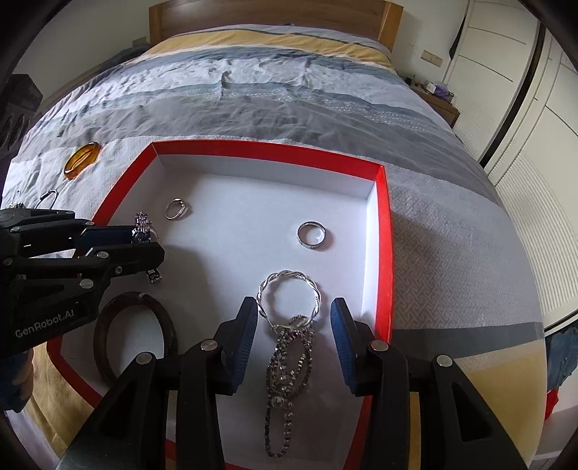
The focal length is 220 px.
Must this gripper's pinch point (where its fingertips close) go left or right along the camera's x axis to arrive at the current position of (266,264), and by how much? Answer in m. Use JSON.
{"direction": "left", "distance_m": 0.019}

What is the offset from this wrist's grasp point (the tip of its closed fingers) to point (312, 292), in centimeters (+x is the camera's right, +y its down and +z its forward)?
(1.0, -0.7, 1.1)

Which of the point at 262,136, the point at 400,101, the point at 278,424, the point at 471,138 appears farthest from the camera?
the point at 471,138

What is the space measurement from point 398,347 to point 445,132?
45.9 centimetres

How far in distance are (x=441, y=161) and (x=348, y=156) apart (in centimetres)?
21.6

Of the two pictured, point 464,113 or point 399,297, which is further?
point 464,113

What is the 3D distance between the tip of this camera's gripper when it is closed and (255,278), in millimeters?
33

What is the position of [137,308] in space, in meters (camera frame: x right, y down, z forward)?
(-0.108, 0.042, 0.122)

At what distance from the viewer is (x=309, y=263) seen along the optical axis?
0.15m

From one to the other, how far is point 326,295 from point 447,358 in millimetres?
87

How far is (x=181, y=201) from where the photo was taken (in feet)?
0.55

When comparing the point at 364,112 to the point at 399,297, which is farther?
the point at 364,112

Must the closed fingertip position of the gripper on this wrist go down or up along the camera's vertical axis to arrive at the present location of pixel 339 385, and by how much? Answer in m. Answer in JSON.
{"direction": "down", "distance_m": 0.044}

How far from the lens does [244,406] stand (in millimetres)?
100

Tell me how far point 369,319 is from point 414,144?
0.927ft

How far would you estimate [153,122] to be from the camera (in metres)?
0.25

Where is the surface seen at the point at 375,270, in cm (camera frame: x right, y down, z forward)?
(5.1, 1.5, 13.3)

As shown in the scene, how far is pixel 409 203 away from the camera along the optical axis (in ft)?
0.63

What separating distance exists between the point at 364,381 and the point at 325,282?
0.274 feet

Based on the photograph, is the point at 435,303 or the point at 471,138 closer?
the point at 435,303

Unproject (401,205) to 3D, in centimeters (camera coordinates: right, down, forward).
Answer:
(10.0, -3.8, 18.9)

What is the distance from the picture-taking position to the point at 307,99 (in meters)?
0.32

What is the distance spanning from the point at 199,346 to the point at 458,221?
25.0cm

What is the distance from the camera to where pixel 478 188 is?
23.8cm

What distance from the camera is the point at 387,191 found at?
13.7cm

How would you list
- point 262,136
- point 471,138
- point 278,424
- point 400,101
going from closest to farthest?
point 278,424, point 262,136, point 400,101, point 471,138

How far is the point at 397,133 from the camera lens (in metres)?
0.29
